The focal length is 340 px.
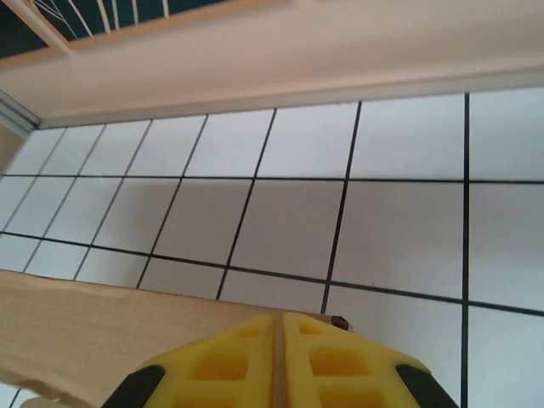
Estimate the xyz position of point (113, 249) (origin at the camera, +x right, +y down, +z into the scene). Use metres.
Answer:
(-0.186, 0.049, 0.392)

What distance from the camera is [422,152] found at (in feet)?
0.993

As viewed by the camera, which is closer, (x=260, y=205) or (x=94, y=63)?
(x=260, y=205)

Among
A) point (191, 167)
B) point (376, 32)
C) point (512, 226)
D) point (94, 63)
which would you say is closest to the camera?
point (512, 226)

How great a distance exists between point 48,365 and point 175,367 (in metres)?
0.112

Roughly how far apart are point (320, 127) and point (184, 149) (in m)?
0.179

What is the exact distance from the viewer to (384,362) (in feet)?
0.208

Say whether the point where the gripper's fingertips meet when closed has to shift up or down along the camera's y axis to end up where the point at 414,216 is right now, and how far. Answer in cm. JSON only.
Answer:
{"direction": "up", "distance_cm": 2.7}

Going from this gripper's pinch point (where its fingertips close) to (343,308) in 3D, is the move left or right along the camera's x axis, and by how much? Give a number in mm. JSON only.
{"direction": "right", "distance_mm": 55}

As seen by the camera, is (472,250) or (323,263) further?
(323,263)

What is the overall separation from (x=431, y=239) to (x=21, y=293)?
0.882 feet

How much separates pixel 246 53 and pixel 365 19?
13.8cm

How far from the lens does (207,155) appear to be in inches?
16.03

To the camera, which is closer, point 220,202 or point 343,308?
point 343,308

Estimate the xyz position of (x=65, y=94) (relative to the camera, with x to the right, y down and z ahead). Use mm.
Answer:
(-346, -190, 559)

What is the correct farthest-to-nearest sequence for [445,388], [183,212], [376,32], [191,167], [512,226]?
1. [191,167]
2. [183,212]
3. [376,32]
4. [512,226]
5. [445,388]

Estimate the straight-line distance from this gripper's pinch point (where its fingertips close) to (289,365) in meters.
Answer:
0.029

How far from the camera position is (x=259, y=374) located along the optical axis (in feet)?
0.199

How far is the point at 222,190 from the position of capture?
0.371 metres

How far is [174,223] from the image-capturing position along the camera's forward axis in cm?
37.4

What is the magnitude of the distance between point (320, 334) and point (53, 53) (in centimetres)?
57.4

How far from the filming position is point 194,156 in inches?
16.34

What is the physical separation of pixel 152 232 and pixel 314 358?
34.4 cm

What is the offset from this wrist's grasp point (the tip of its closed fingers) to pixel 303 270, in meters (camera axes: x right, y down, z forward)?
(0.026, 0.020, 0.198)

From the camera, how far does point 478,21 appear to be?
291 mm

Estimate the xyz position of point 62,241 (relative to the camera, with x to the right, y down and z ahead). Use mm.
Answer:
(-272, 45, 433)

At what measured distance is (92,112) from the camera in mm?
569
